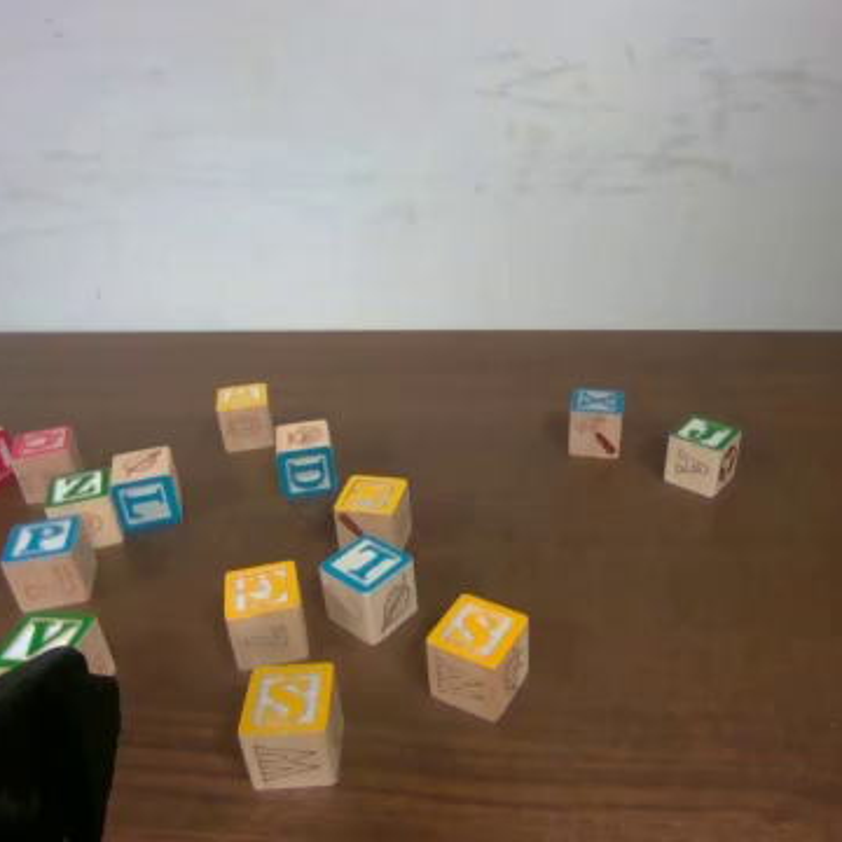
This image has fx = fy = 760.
[request] Before the grasp: does the yellow block at [478, 632] fit within a 2in grip aperture? Write 1 for yes and 0 for no.
[reply] 1
